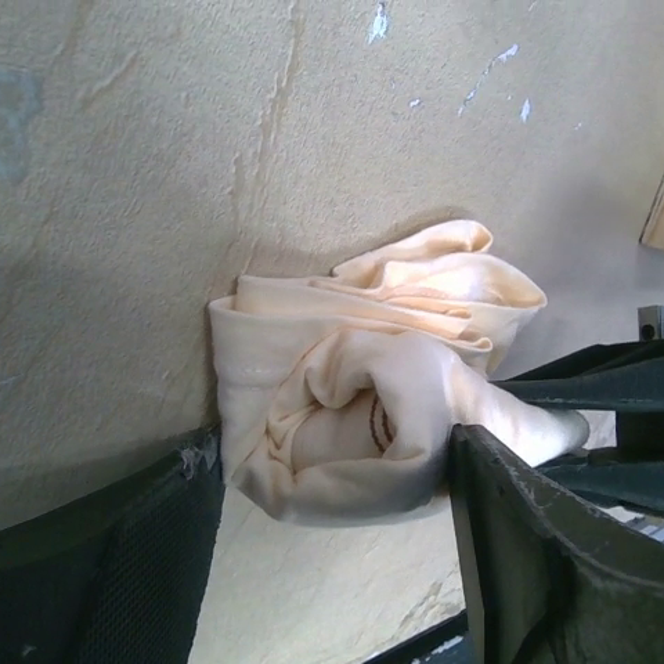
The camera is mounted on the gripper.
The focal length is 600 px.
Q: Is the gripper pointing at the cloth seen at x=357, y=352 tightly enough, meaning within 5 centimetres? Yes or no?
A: yes
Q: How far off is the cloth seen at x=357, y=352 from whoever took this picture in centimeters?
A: Roughly 14.3 centimetres.
